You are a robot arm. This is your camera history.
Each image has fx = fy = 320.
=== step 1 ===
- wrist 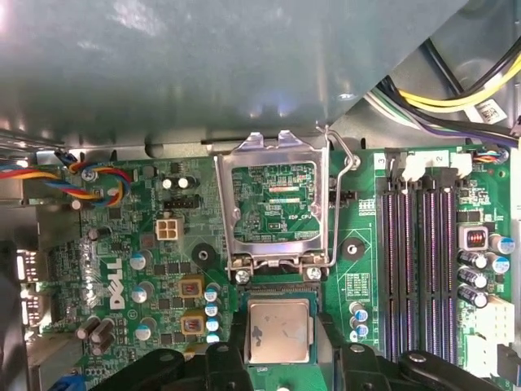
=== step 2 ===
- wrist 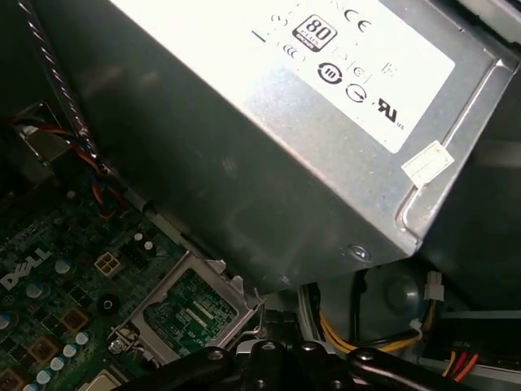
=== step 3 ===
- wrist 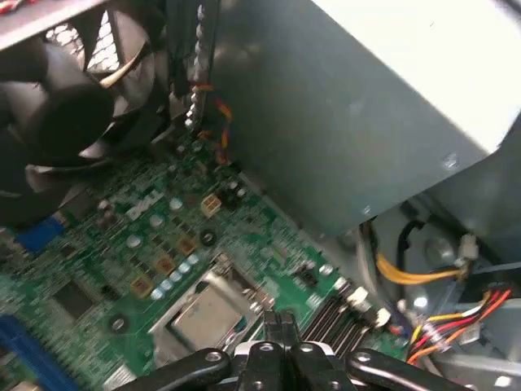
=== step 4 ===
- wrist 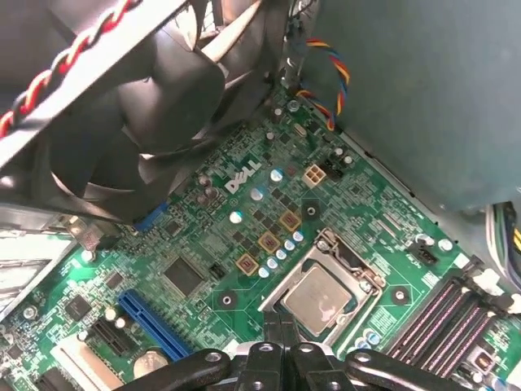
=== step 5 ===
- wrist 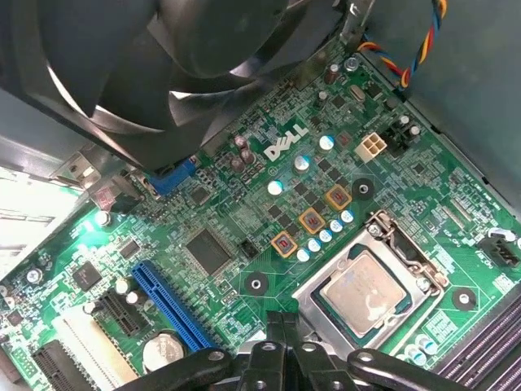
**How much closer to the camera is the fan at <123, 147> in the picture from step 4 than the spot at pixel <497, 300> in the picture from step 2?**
10.4cm

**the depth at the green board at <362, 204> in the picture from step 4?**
20.2cm

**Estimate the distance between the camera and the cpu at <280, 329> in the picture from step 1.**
15.5cm

